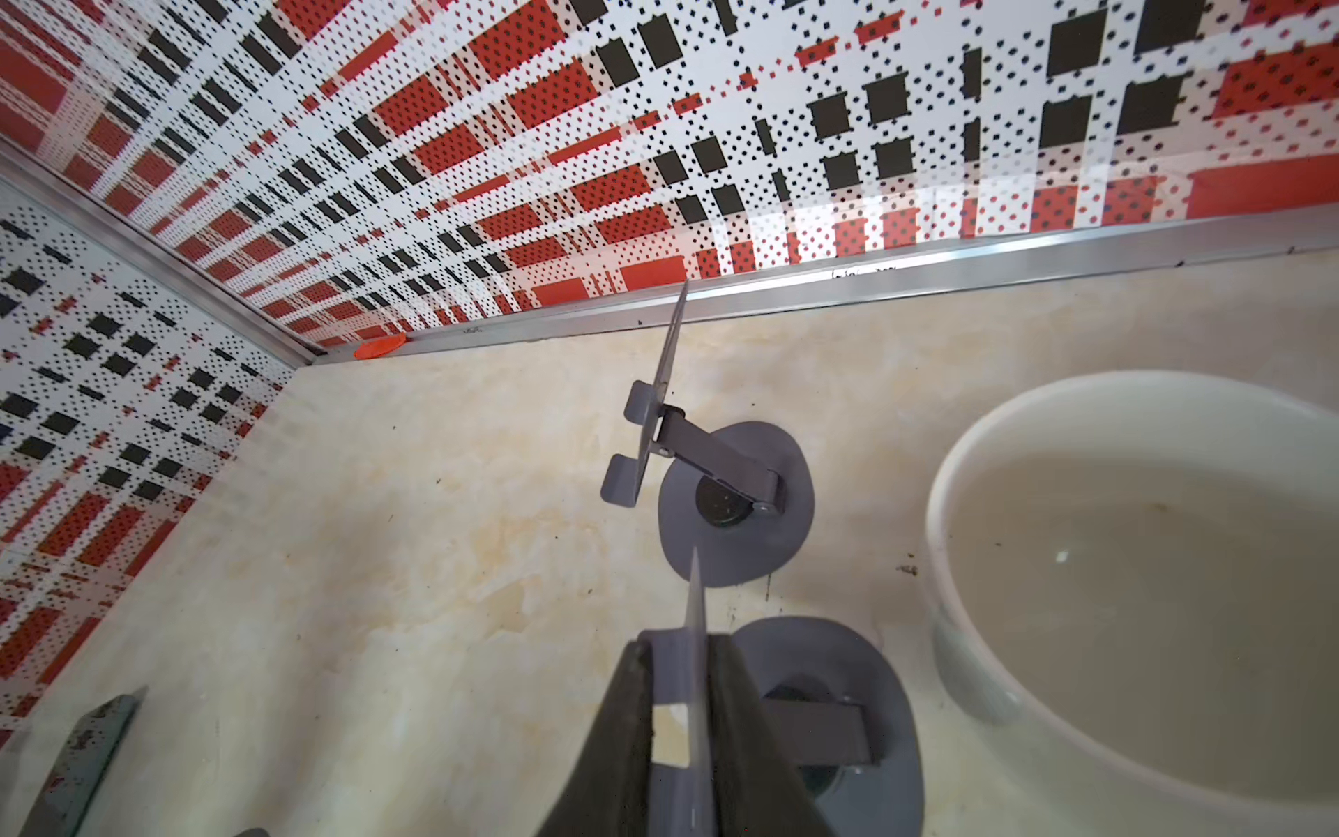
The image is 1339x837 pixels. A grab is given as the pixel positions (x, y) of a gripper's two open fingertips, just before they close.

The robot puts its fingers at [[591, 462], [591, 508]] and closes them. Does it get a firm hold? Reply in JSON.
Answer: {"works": false, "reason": "misses"}

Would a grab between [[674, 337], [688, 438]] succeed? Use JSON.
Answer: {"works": true}

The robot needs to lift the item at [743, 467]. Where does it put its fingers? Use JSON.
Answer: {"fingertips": [[626, 369], [757, 392]]}

